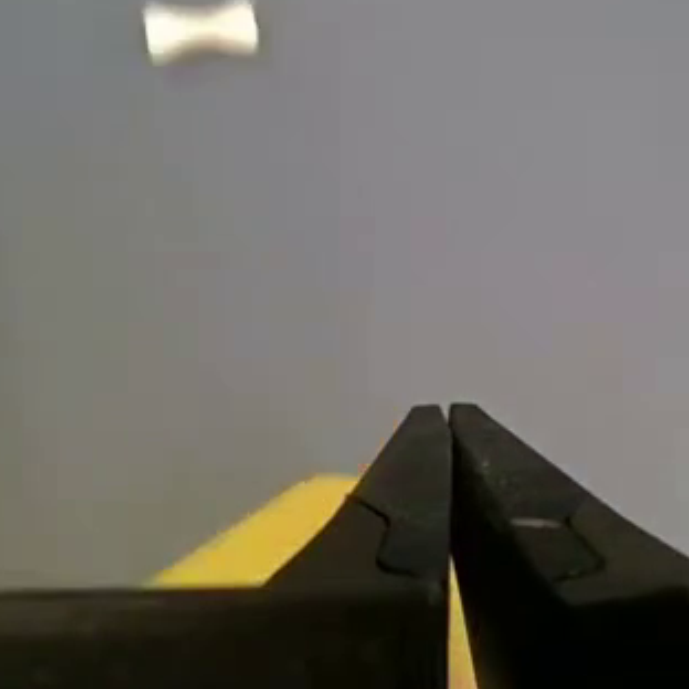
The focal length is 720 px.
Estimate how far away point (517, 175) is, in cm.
19.2
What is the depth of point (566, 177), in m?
0.195
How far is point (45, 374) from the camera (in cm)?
17.3
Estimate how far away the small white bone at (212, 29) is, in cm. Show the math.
Real size ~ 2.5 cm
Edges: (147, 33), (257, 27)
Size in pixels = sqrt((257 - 147)**2 + (33 - 27)**2) = 110 px
Distance = focal length * real size / size in pixels = 720 * 2.5 / 110 = 16.4 cm
